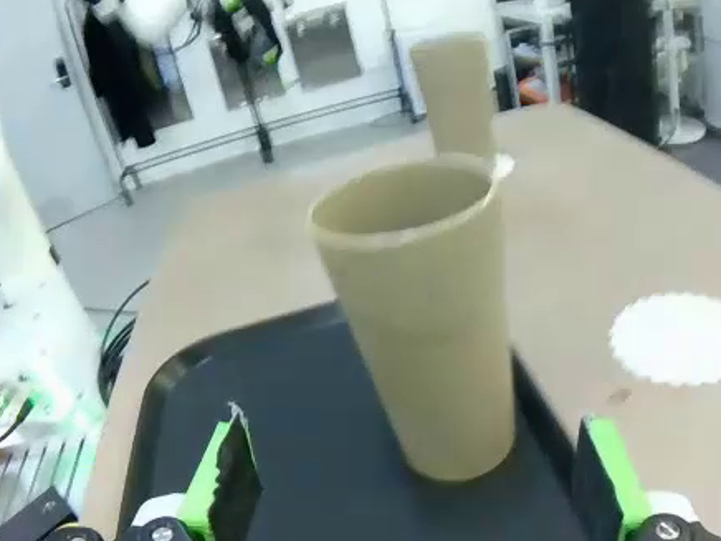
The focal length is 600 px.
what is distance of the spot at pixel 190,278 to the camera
around 0.62 m
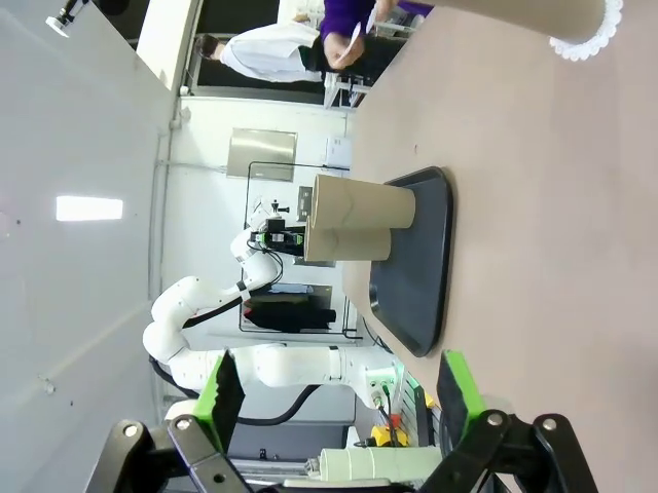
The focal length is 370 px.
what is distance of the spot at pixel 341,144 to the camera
around 4.26 m
